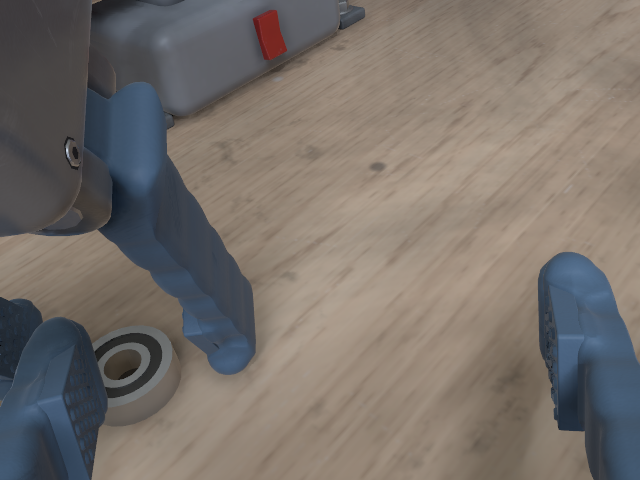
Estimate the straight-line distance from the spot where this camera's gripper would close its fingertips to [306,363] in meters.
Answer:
0.041

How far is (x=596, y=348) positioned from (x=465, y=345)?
0.268ft

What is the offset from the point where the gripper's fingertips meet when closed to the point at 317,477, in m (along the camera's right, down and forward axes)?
(0.001, 0.043, 0.005)

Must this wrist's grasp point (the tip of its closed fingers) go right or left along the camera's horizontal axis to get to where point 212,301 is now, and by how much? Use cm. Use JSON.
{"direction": "left", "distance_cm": 2.6}

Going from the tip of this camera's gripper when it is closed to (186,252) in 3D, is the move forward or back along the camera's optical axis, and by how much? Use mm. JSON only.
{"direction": "back", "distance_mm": 44}

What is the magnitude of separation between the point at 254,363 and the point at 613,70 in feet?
0.866

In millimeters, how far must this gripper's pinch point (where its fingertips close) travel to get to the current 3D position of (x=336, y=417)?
36

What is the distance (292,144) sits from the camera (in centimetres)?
32.5

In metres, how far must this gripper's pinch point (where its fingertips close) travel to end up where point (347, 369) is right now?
0.039

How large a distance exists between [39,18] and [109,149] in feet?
0.088

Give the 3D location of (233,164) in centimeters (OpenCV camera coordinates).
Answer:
(-4.5, -4.0, 31.8)

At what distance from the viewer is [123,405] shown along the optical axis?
7.70 inches

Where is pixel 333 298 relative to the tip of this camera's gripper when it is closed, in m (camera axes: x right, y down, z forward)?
(0.007, -0.004, 0.059)

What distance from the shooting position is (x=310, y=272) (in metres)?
0.247

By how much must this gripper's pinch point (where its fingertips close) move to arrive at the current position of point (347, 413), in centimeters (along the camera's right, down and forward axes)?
(1.0, 2.9, 2.0)

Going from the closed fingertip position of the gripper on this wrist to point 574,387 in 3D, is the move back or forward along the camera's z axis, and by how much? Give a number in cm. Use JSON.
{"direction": "back", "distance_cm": 4.0}

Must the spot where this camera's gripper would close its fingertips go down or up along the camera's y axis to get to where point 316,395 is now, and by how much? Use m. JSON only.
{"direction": "down", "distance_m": 0.025}

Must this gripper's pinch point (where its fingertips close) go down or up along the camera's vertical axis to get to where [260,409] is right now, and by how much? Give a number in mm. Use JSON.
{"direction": "down", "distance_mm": 29}

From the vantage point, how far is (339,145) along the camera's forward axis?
12.51 inches

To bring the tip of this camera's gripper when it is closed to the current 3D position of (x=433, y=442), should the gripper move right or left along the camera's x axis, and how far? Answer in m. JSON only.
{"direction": "right", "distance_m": 0.036}
